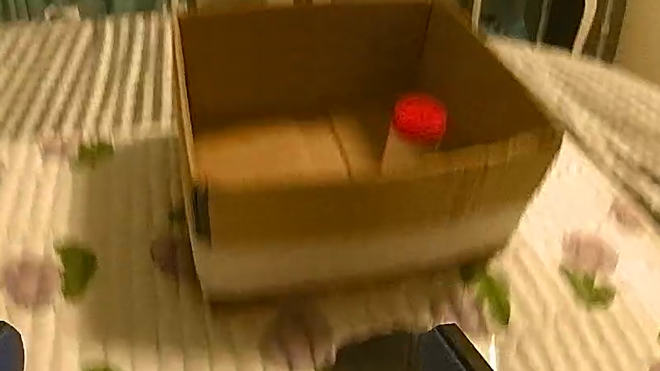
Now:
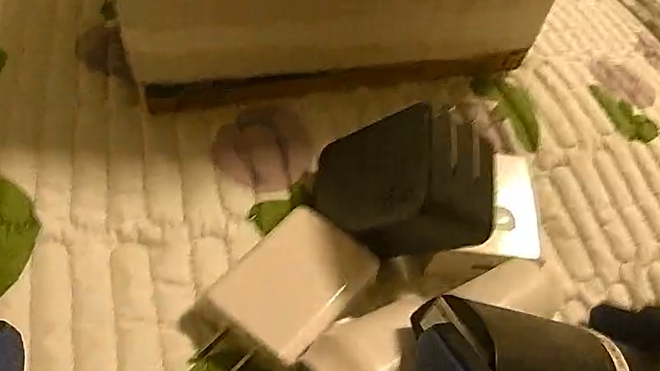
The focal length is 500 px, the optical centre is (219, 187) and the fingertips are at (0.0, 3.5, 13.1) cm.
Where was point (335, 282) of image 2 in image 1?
out of view
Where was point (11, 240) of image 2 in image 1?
out of view
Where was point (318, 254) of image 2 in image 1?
out of view
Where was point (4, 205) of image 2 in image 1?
out of view
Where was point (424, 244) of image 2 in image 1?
out of view
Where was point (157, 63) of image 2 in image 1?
[221, 291]
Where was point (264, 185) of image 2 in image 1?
out of view
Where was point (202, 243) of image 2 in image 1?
out of view
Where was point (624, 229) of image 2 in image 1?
out of view
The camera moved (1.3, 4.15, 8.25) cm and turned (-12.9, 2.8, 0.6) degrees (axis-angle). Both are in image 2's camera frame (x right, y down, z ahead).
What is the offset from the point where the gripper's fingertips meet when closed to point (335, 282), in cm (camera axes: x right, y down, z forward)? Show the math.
Match in image 1: out of view, so can't triangulate
Depth by eye ~ 16.6 cm
Right of the camera ~ 4.0 cm
Down from the camera ~ 3.3 cm
Offset = (right, down, depth) - fingertips = (4.0, 3.3, 16.6) - (0.0, 3.5, 13.1) = (4.0, -0.2, 3.5) cm
If I closed now, would that point be between the fingertips? no
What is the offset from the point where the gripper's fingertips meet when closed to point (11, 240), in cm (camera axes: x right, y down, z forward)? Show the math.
Match in image 1: out of view, so can't triangulate
Depth by eye ~ 17.2 cm
Right of the camera ~ -7.6 cm
Down from the camera ~ 1.9 cm
Offset = (right, down, depth) - fingertips = (-7.6, 1.9, 17.2) - (0.0, 3.5, 13.1) = (-7.6, -1.6, 4.1) cm
If I closed now, would that point be between the fingertips? no
